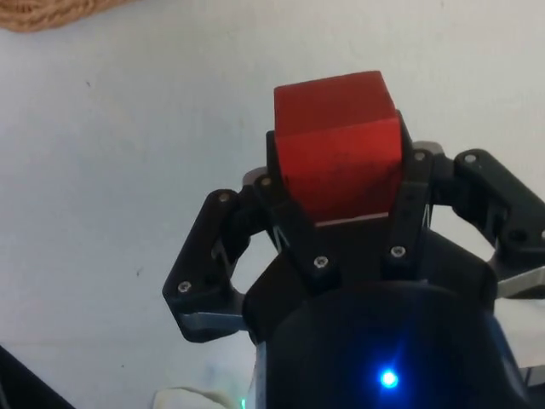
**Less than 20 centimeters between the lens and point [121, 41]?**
No.

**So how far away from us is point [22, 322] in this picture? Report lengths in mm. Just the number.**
654

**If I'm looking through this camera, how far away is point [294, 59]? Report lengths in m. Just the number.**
0.444

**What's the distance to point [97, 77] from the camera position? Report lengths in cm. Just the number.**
43.5

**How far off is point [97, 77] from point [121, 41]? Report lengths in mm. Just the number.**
40

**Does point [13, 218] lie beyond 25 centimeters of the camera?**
Yes.

